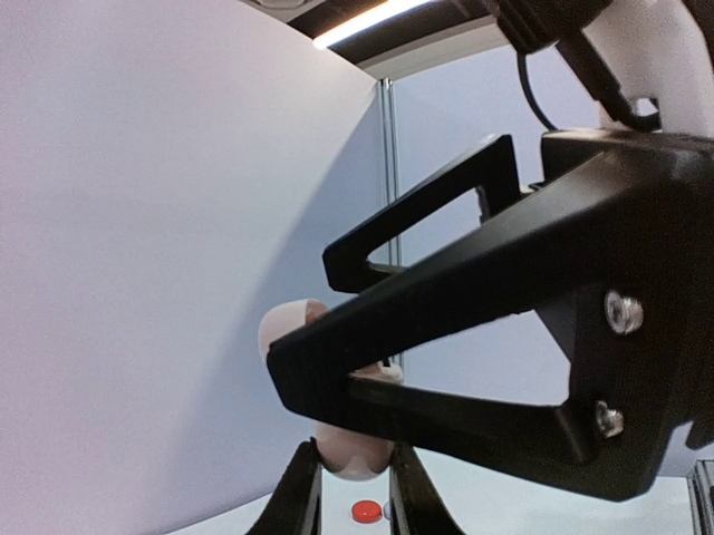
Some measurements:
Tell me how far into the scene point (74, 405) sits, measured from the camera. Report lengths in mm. About 382 mm from the camera.
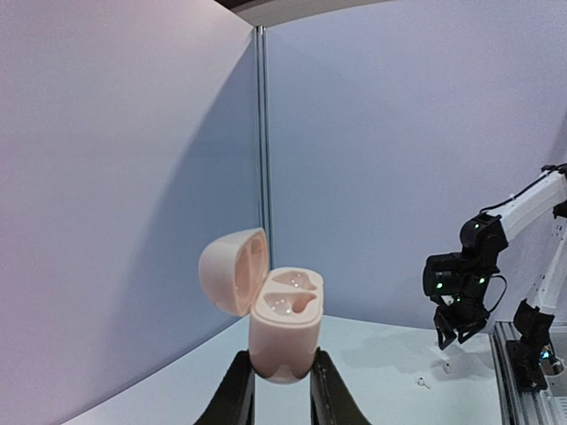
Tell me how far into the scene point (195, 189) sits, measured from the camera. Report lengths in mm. About 713 mm from the camera.
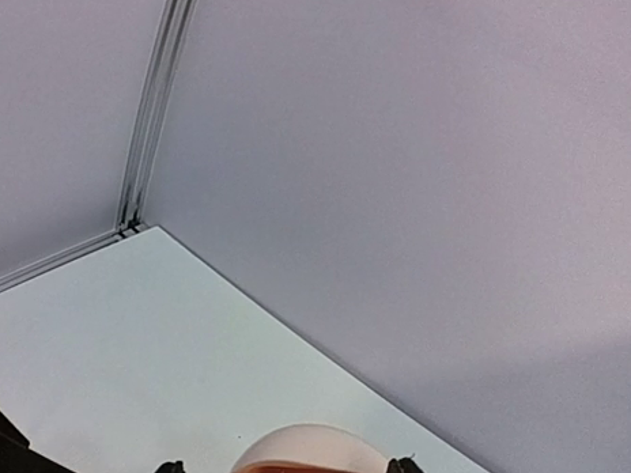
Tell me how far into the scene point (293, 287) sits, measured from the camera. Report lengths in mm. About 667 mm from the camera.
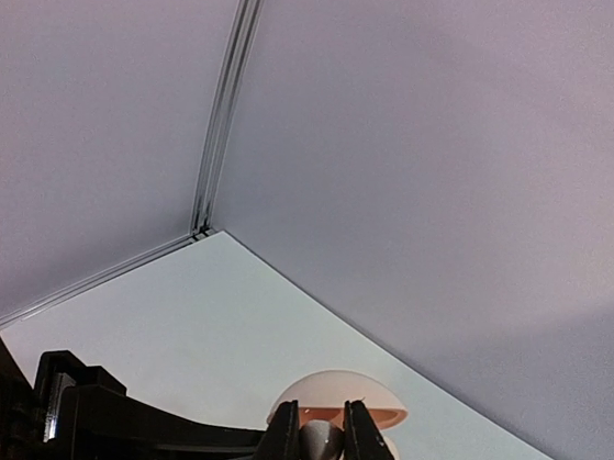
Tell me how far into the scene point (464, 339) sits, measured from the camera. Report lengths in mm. About 563 mm from the camera.
